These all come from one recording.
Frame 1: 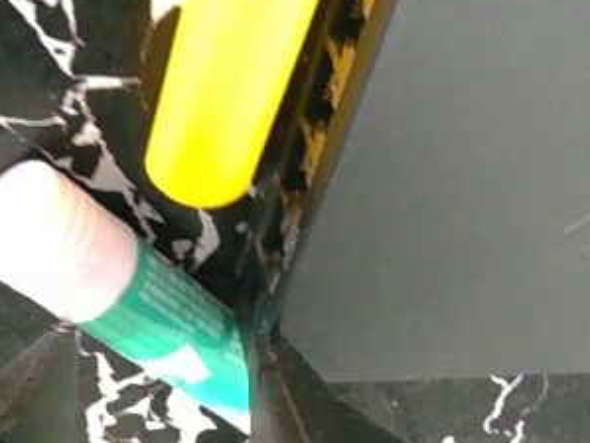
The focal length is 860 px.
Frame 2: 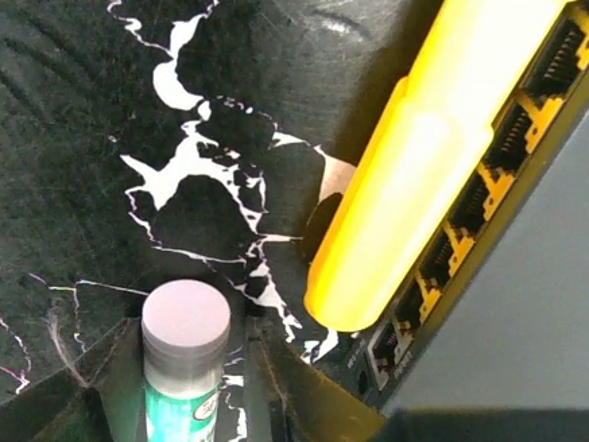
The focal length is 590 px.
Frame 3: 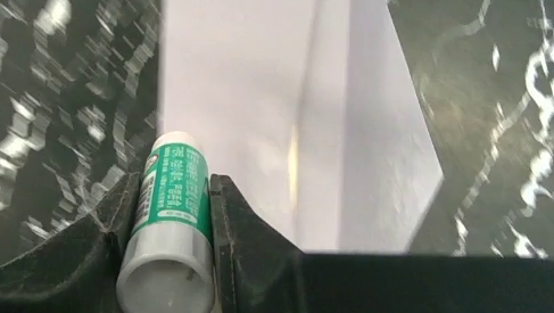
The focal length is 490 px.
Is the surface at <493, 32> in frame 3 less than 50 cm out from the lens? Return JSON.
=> {"value": true}
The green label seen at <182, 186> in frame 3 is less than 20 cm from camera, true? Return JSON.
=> {"value": true}
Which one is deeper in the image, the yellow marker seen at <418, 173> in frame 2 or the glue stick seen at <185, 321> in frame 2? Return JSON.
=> {"value": "glue stick"}
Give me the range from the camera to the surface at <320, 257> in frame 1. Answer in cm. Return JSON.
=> {"value_cm": 13.8}
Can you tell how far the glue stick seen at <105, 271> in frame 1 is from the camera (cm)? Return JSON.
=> {"value_cm": 14.1}
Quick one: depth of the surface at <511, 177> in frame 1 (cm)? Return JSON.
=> {"value_cm": 13.6}
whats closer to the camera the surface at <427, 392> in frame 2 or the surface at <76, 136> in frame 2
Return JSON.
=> {"value": "surface at <76, 136> in frame 2"}
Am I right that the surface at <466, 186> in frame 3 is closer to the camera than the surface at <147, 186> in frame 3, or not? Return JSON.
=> {"value": false}
